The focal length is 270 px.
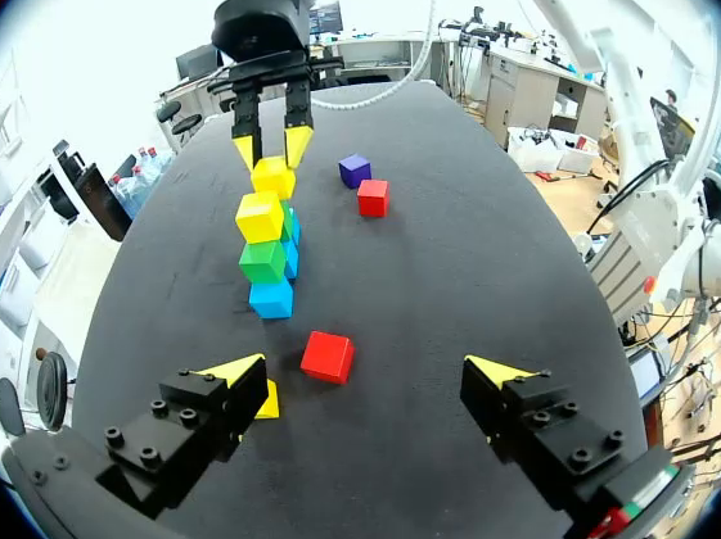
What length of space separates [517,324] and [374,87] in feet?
2.212

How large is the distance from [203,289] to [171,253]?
0.105 metres

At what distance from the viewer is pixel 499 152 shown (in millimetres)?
383

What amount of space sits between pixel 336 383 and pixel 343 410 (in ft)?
0.075

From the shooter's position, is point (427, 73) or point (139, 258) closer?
point (139, 258)

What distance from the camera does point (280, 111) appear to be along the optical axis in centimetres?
57.0

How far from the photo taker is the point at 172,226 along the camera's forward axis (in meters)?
0.347

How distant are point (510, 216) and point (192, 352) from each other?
390 millimetres

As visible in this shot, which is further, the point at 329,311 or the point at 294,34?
the point at 329,311

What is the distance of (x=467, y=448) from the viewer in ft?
0.521

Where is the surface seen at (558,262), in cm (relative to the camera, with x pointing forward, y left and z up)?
(24.5, -22.2, 0.6)

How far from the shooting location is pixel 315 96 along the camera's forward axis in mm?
603

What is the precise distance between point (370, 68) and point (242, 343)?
8.928 ft

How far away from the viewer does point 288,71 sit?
0.188m

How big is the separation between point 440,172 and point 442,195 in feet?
0.174

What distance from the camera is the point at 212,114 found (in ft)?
8.066

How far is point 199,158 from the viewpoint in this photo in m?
0.477

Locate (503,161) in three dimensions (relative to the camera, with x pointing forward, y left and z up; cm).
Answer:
(36.5, -22.9, 17.3)

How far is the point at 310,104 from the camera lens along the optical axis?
0.206 meters

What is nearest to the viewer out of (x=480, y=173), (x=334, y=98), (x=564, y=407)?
(x=564, y=407)

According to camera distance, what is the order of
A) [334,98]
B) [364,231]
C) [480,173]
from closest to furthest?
[364,231], [480,173], [334,98]

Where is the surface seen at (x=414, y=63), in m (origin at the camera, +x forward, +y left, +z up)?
(2.105, -0.540, 2.072)

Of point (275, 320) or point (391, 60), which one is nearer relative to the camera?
point (275, 320)
